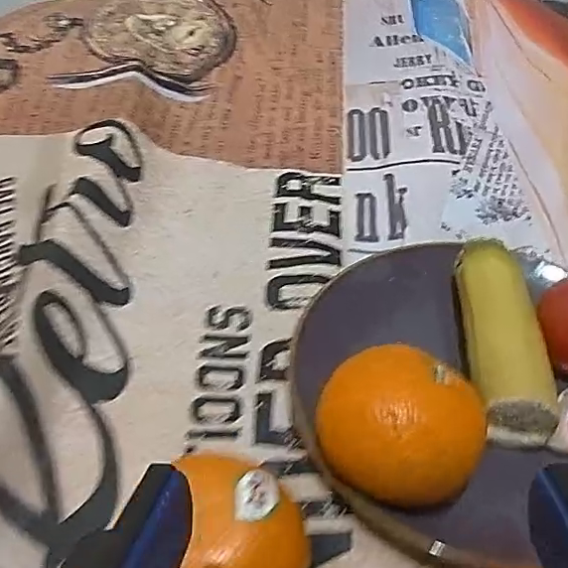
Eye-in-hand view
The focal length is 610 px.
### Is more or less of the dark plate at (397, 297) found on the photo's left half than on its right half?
less

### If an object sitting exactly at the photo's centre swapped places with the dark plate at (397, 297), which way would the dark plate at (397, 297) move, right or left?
left

